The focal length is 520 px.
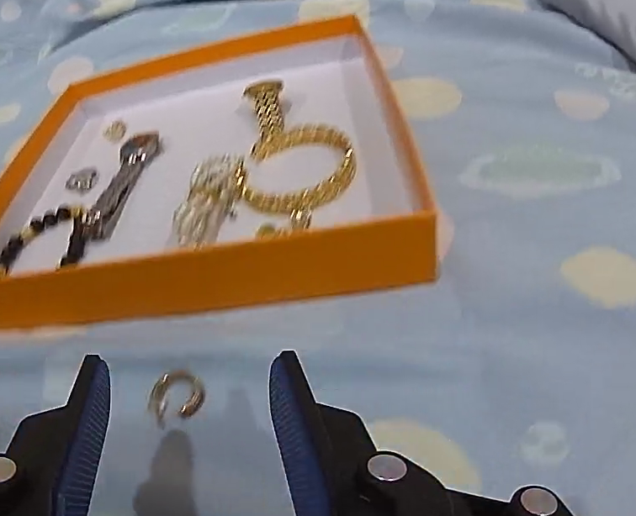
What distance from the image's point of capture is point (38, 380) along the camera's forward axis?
17.5cm

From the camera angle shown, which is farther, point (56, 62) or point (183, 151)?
point (56, 62)

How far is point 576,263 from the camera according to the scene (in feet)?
0.572

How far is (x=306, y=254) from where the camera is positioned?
170 mm

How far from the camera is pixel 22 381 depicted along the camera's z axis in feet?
0.576

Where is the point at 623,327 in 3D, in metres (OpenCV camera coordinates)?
(0.104, 0.023, 0.152)

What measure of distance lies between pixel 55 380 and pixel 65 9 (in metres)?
0.470

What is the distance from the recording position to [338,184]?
0.744 feet

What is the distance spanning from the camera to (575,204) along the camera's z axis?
0.195 metres

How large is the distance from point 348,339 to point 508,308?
0.181ft

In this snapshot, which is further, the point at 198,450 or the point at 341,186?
the point at 341,186

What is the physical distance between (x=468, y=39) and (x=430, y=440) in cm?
27.1

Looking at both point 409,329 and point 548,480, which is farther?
point 409,329

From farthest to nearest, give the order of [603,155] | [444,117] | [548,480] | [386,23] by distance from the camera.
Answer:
[386,23] > [444,117] > [603,155] > [548,480]

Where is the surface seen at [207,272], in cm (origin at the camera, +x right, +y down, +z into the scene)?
(-3.7, 0.5, 17.4)

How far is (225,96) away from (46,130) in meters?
0.117

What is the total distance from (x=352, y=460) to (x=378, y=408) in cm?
6.9

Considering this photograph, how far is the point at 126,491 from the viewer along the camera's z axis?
139 mm

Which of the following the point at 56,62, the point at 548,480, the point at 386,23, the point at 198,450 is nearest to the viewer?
the point at 548,480

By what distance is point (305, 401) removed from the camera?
98 mm

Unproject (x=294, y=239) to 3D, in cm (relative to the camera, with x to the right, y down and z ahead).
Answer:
(-0.7, -0.6, 16.6)

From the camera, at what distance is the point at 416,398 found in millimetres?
150
